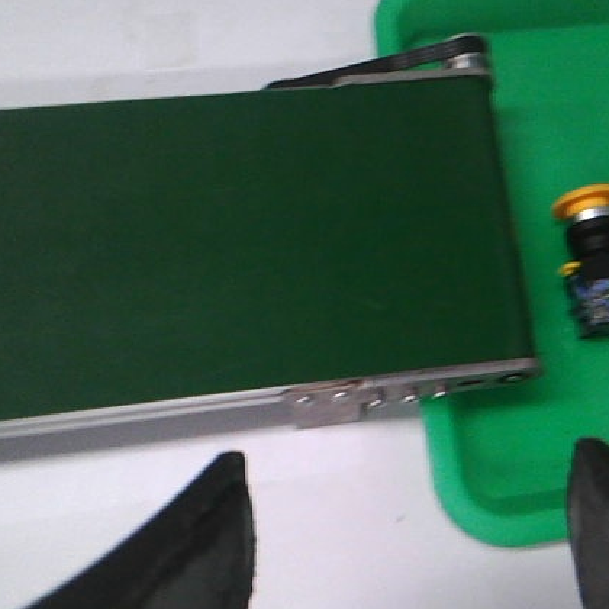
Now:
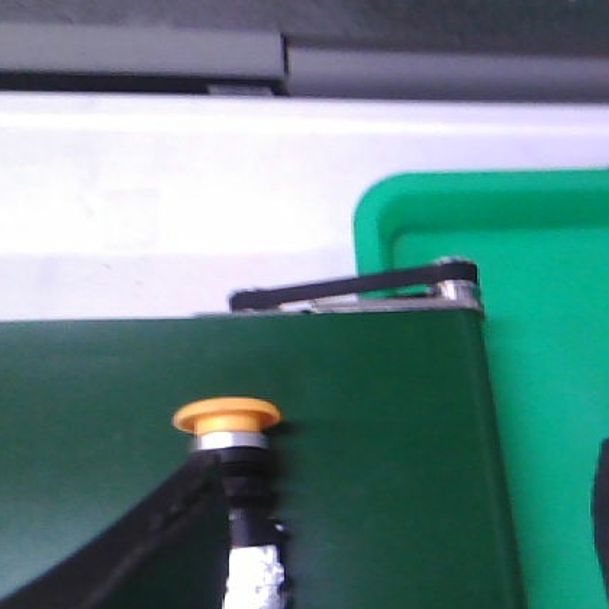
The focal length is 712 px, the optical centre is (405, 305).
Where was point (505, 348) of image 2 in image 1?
[517, 136]
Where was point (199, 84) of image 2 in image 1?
out of view
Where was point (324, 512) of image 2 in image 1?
[361, 241]
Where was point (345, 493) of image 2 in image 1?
[379, 227]
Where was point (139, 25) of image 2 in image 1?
out of view
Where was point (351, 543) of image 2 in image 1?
[386, 263]
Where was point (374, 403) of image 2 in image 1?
[399, 157]
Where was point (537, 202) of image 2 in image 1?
out of view
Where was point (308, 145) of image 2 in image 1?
out of view
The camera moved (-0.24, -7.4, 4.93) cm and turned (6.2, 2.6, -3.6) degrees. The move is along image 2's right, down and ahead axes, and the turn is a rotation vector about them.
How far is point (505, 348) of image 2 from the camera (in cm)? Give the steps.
Match in image 1: (517, 136)
Lens distortion: small
Corrected for the turn = (517, 136) rotated by (-6.2, -2.6, 3.6) degrees = (490, 223)
Parallax in y = 223 - 348 = -125 px
Pixels from centre = 223 - 305 = -82 px
Depth = (focal length × move down - pixels from centre × move ahead) / parallax = (712 × (-7.4) - (-82) × 4.93) / (-125) = (-5268.8 - (-404.26)) / (-125) = -4864.54 / (-125) = 38.9 cm
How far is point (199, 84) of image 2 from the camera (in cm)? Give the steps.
Match in image 1: out of view, so can't triangulate
Estimated depth ≈ 43.1 cm
